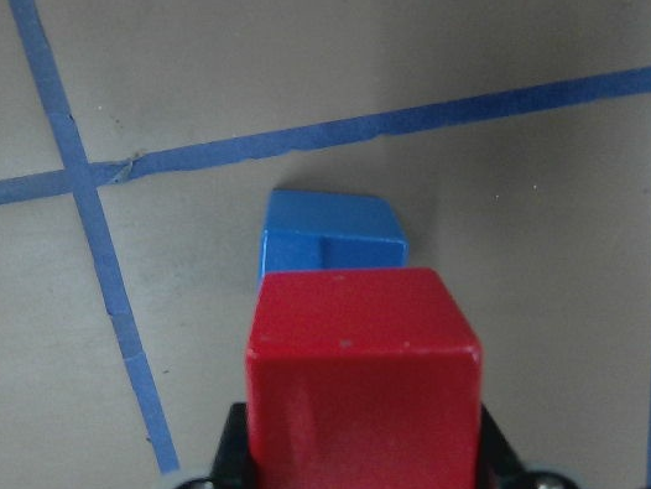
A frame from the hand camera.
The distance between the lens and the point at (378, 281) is 0.154 metres.
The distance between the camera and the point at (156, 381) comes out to 0.264 metres.
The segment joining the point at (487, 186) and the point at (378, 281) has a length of 0.103 metres.
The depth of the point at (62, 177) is 0.228 metres.
